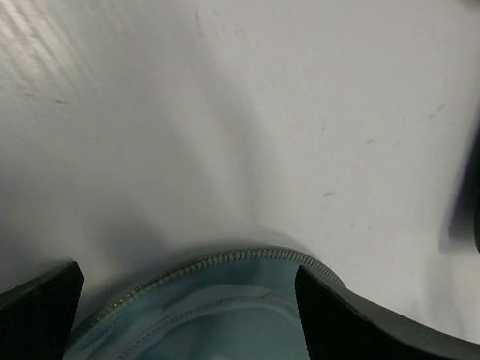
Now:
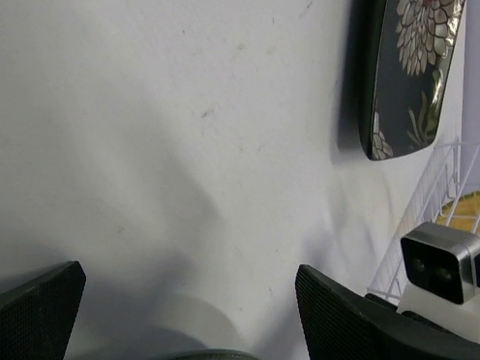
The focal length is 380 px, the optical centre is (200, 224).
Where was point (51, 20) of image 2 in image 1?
[230, 119]
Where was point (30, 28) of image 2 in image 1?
[215, 124]
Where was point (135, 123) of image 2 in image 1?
[271, 195]
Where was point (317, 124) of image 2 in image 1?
[431, 212]
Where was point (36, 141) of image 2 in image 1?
[199, 202]
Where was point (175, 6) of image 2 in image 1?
[321, 109]
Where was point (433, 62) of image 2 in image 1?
out of view
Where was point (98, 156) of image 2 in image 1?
[238, 217]
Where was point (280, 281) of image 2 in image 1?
hidden
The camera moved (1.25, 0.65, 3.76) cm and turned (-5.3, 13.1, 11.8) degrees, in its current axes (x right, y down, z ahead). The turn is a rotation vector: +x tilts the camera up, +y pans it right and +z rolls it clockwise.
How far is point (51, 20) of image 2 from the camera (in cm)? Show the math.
Same point in image 1: (230, 119)
Lens distortion: small
Without the rotation = (230, 119) rotated by (5.3, -13.1, -11.8) degrees = (116, 83)
Disparity in x = 116 - 51 = 65 px
Pixels from centre = 116 - 200 = -84 px
Depth = (focal length * move right - pixels from centre * move ahead) / disparity = (380 * 1.25 - (-84) * 3.76) / 65 = (475 - (-315.84)) / 65 = 790.84 / 65 = 12.2 cm
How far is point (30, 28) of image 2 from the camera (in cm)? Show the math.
Same point in image 1: (215, 124)
Lens distortion: small
Without the rotation = (215, 124) rotated by (5.3, -13.1, -11.8) degrees = (101, 91)
Disparity in x = 101 - 30 = 71 px
Pixels from centre = 101 - 200 = -99 px
Depth = (focal length * move right - pixels from centre * move ahead) / disparity = (380 * 1.25 - (-99) * 3.76) / 71 = (475 - (-372.24)) / 71 = 847.24 / 71 = 11.9 cm
